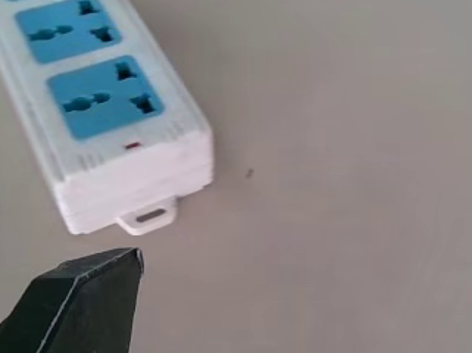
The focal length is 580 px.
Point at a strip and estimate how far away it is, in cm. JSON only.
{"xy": [80, 65], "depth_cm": 21.2}
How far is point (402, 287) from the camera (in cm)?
21.9
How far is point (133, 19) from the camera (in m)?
0.23
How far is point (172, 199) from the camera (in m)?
0.22
